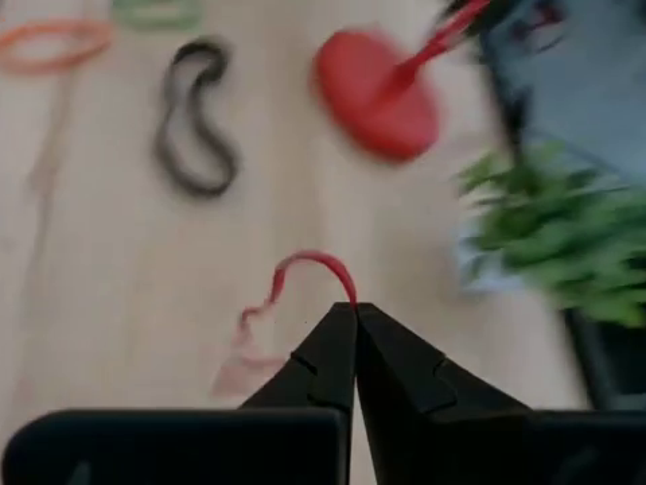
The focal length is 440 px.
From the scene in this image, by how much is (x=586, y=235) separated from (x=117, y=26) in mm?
354

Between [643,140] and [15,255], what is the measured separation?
14.306 feet

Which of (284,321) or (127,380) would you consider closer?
(127,380)

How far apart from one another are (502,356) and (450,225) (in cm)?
13.0

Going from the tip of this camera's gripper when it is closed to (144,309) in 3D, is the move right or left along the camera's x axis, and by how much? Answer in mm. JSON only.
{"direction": "left", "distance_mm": 108}

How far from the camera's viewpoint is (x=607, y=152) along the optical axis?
2.995m

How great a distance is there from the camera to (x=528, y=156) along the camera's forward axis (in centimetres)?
37.4

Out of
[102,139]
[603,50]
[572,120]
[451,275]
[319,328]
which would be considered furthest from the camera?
[603,50]

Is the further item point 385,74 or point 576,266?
point 385,74

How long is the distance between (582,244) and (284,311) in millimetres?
209

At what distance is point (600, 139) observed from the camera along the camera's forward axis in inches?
118.88

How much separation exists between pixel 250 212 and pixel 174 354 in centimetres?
11.2

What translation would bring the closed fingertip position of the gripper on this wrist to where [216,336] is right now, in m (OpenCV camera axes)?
(-0.072, 0.037, 0.151)

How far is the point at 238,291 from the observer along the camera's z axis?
0.279 metres

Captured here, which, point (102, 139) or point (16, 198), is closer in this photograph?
point (16, 198)

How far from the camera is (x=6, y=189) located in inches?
8.91

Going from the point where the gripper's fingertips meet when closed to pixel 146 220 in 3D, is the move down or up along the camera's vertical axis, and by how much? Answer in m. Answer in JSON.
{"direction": "up", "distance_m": 0.033}

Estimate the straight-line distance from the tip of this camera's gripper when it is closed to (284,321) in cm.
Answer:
18.7

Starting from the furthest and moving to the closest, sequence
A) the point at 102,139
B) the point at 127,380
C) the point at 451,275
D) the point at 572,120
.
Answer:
the point at 572,120
the point at 451,275
the point at 102,139
the point at 127,380

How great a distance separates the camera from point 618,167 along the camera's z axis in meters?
2.999

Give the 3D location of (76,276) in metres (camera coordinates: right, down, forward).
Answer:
(-0.134, 0.019, 0.229)

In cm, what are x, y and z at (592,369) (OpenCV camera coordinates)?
(27.2, 12.9, 44.5)

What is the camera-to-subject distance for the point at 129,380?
225mm

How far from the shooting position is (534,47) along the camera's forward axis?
295.4 centimetres

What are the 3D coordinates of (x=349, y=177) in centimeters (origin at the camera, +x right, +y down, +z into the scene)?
(2.2, -5.6, 37.8)

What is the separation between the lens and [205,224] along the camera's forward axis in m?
0.284

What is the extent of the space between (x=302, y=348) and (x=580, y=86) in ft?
12.556
